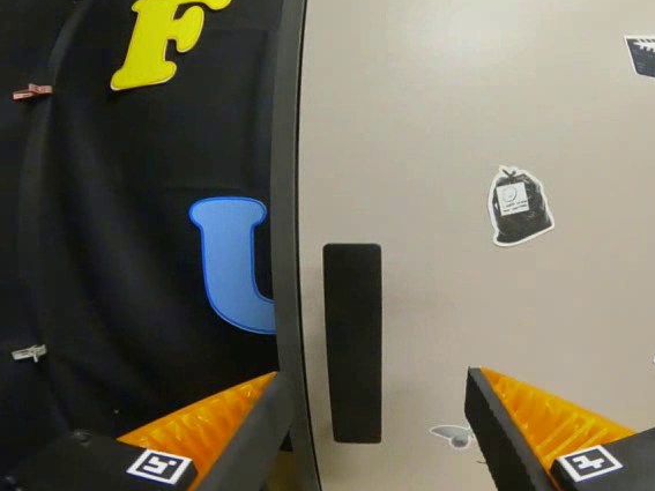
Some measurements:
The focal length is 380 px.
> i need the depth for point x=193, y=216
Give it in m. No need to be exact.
Around 0.70 meters.
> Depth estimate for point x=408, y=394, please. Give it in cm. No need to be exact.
22 centimeters.
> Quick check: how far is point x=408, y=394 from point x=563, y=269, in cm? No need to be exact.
Just about 13 centimeters.
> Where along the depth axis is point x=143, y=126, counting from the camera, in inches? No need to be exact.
Point x=143, y=126 sits about 27 inches away.
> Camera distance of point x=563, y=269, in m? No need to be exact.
Roughly 0.20 meters from the viewpoint.
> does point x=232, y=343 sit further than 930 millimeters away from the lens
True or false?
False.
